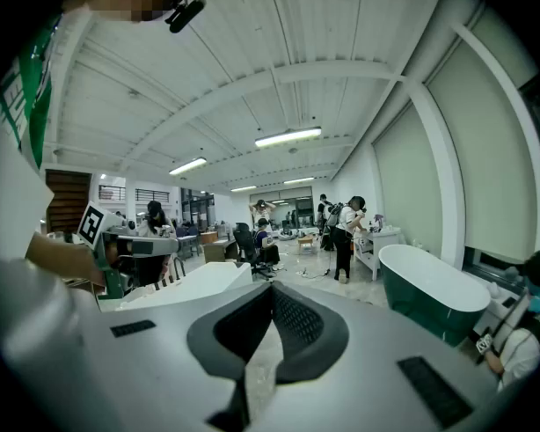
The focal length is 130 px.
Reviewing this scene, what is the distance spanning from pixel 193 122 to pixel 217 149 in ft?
3.336

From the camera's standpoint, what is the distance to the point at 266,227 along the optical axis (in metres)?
2.535

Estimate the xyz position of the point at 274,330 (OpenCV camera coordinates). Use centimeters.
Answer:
(4.5, 119.8, 113.8)

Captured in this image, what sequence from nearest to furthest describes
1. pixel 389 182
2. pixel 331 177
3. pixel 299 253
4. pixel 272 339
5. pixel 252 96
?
pixel 272 339 → pixel 252 96 → pixel 389 182 → pixel 299 253 → pixel 331 177

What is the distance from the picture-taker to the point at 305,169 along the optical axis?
459.7cm

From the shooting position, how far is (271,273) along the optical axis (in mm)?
2653

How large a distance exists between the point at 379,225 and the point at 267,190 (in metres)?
4.086

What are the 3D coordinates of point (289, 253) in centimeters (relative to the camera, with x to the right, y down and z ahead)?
(59.1, 113.6, 387.6)

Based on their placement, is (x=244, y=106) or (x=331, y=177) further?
(x=331, y=177)

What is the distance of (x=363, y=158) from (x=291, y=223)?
3359mm

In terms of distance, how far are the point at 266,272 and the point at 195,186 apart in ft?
13.713

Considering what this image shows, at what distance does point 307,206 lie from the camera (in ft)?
16.600

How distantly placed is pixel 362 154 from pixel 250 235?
119.71 inches

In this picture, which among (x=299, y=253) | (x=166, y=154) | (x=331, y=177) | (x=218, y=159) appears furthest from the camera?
(x=331, y=177)

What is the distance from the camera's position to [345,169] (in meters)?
3.869

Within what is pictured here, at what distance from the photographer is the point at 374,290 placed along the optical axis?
1.431 m

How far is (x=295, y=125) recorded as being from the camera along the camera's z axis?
224.2cm

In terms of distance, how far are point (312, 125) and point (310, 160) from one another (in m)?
1.898

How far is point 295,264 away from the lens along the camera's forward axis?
299.7cm

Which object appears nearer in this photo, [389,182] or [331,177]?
[389,182]

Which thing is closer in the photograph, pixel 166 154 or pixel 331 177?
pixel 166 154

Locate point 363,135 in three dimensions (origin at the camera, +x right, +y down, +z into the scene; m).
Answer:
(2.010, -1.739, 2.257)

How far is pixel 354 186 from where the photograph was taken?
129.91 inches
